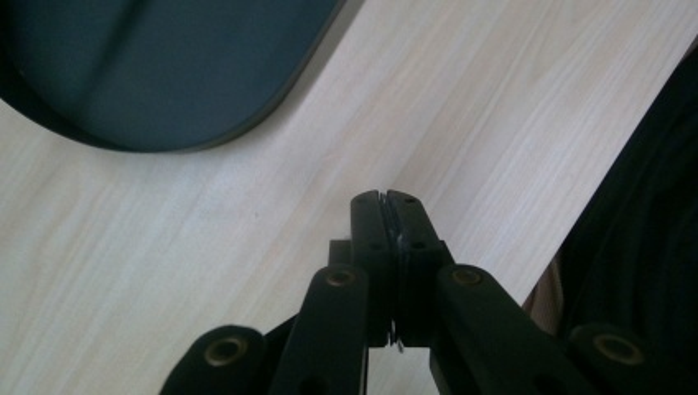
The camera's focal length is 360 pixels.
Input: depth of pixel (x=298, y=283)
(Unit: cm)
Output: 19.9 cm
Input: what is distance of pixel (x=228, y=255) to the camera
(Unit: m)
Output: 0.193 m
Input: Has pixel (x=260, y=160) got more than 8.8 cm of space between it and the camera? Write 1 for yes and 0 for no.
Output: 1
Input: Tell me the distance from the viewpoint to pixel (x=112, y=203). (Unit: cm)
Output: 18.2 cm
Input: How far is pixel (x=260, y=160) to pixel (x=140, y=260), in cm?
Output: 8.2 cm
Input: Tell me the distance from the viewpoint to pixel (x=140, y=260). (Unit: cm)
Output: 18.7 cm
